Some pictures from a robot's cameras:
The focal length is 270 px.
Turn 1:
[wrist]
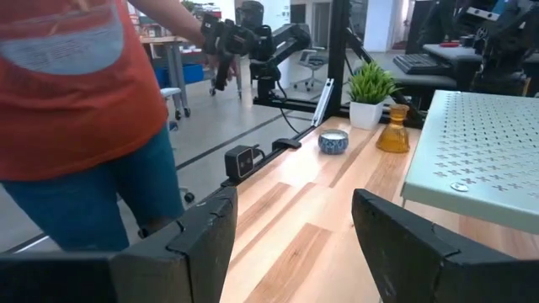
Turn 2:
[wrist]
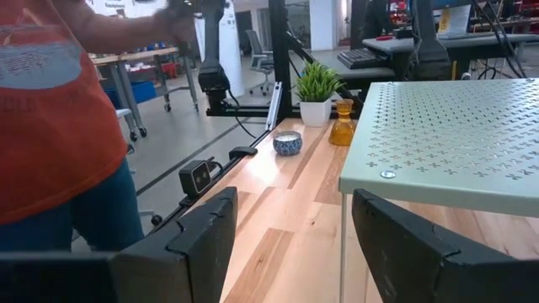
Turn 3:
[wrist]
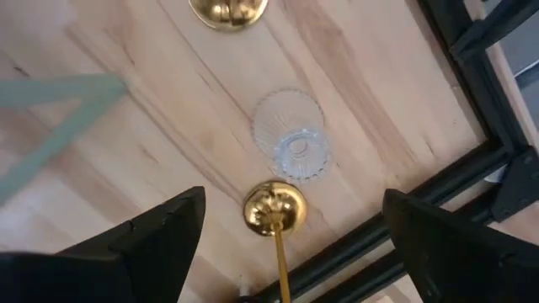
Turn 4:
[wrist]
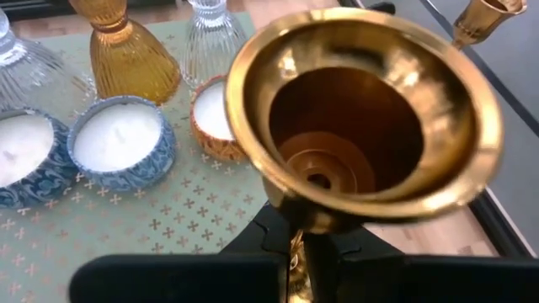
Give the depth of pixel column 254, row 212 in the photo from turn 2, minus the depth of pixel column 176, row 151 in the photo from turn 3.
150 mm.

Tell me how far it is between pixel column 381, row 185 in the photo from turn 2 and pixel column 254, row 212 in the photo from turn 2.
266 mm.

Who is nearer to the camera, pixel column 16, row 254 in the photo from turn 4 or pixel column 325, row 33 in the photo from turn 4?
Pixel column 325, row 33 in the photo from turn 4.

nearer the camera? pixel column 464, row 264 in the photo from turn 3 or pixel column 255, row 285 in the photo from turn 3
Pixel column 464, row 264 in the photo from turn 3.

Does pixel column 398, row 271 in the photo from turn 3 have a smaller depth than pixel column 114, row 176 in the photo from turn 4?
No.

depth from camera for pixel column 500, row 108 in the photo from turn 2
273 mm.

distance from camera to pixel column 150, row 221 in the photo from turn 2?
1876 mm.

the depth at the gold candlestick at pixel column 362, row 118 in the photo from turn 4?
87 mm.

